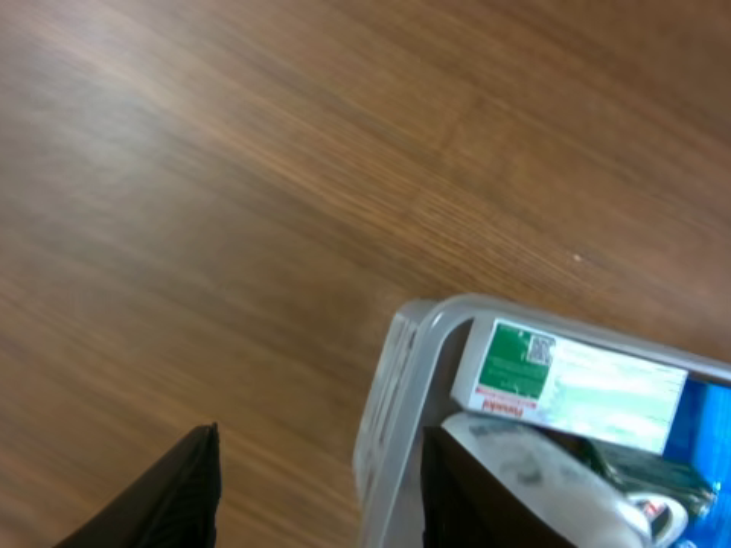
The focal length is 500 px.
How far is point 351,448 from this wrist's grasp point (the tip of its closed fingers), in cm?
20.6

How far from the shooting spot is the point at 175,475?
0.069 m

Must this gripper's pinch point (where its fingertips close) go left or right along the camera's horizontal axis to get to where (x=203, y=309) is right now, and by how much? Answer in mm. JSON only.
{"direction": "left", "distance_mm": 82}

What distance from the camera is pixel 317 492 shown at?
0.940 ft

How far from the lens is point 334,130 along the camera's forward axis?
27.9cm

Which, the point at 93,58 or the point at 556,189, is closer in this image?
the point at 93,58

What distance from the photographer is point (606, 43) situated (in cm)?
30.2

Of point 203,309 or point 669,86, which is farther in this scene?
point 669,86

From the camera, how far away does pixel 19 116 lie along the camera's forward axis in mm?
252

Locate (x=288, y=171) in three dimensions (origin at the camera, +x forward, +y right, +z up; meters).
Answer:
(0.276, -0.044, 0.058)

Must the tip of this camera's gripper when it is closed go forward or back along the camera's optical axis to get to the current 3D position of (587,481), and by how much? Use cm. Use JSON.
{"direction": "forward", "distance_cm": 13.1}

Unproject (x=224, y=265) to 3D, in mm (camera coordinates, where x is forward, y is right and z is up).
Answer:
(273, -79, 5)

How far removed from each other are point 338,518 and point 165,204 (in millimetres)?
207

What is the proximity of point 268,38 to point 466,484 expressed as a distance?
10.49 inches

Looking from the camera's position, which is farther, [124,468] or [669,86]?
[669,86]

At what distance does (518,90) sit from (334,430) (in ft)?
0.738

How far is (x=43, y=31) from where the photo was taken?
253 millimetres

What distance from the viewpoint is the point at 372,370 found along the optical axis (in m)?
0.289

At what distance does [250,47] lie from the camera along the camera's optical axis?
270 mm

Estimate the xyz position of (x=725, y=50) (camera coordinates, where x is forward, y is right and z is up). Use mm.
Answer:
(314, 216, 134)

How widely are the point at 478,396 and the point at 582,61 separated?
8.04 inches

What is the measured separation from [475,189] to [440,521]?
0.767 feet

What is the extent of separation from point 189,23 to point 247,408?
21.8 centimetres

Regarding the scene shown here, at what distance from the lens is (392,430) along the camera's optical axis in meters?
0.195

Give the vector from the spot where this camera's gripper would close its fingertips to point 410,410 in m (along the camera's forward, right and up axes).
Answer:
(0.098, 0.026, -0.019)
